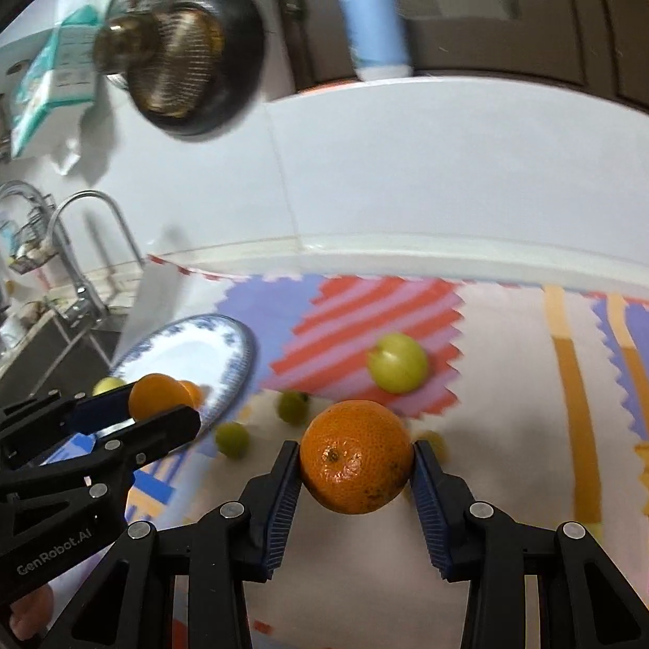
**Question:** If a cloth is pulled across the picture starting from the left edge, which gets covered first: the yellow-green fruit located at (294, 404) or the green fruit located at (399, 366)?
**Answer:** The yellow-green fruit

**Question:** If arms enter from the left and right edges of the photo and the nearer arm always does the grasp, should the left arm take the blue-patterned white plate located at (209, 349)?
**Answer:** Yes

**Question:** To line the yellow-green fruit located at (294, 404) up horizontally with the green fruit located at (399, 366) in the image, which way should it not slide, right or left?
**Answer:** Left

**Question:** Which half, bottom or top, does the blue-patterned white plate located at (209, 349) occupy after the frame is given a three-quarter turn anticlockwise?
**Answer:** Top

